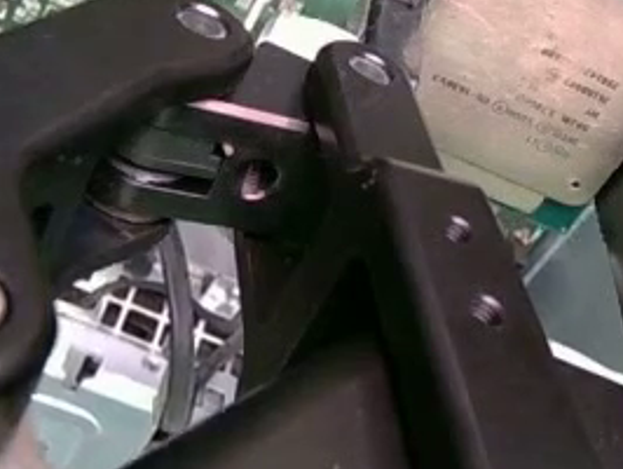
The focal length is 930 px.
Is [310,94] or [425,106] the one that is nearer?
[310,94]

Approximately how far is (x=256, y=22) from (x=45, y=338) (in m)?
0.209

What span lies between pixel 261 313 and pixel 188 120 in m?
0.024

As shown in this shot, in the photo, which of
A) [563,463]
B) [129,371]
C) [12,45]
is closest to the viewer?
[563,463]

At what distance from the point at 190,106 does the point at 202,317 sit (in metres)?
0.247

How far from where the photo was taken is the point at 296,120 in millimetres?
111

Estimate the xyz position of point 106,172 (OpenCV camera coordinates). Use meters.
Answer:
(-0.022, -0.007, 0.105)

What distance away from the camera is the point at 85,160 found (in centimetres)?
9.3

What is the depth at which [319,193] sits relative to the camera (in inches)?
4.30

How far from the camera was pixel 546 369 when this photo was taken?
7.7cm

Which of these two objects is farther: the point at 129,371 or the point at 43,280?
the point at 129,371

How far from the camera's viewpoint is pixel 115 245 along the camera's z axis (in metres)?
0.107

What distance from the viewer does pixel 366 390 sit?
78 mm

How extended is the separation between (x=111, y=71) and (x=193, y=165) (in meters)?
0.017

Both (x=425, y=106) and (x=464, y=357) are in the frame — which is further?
(x=425, y=106)

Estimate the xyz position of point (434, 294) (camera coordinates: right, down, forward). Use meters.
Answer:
(0.010, 0.005, 0.079)

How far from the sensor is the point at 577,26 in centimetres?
13.6

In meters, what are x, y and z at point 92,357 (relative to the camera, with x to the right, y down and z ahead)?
(-0.053, 0.029, 0.246)

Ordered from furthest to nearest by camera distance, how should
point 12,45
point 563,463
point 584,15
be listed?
point 584,15 > point 12,45 > point 563,463

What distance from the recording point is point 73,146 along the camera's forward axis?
88 millimetres

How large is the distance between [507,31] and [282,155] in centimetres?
4.9

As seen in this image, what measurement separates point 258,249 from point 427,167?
1.00 inches

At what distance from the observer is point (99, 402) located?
0.250m
